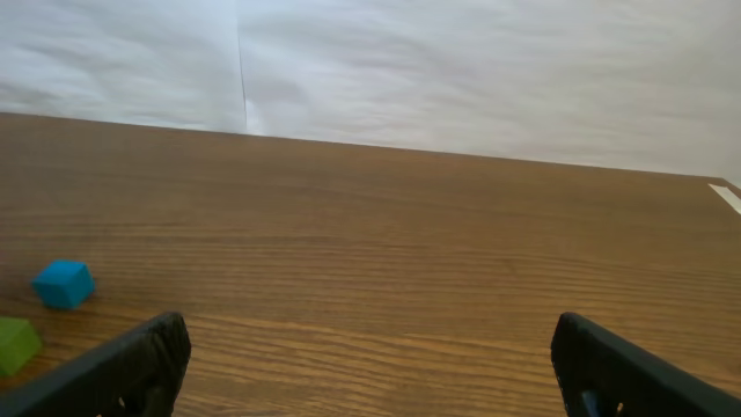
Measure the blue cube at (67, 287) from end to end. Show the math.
Actual size ~ 3.9 cm
Endpoints: (49, 266), (81, 303)
Size in the image = sqrt((81 - 49)**2 + (303 - 266)**2) = 49 px
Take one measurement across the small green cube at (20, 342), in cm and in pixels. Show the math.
Actual size ~ 3.2 cm
Endpoints: (20, 320), (20, 366)
Size in the image = 366 - 320 = 46 px
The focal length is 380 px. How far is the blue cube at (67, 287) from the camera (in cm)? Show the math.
Depth = focal length * actual size / size in the image = 380 * 3.9 / 49 = 30.2 cm
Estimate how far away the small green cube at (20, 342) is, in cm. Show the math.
Depth = focal length * actual size / size in the image = 380 * 3.2 / 46 = 26.4 cm
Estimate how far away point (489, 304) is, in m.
0.347
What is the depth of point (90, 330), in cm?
29.1
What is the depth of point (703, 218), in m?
0.508
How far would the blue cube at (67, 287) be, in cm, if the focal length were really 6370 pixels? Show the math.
Depth = focal length * actual size / size in the image = 6370 * 3.9 / 49 = 507.0 cm
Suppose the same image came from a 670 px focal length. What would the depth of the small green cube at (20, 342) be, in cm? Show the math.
Depth = focal length * actual size / size in the image = 670 * 3.2 / 46 = 46.6 cm
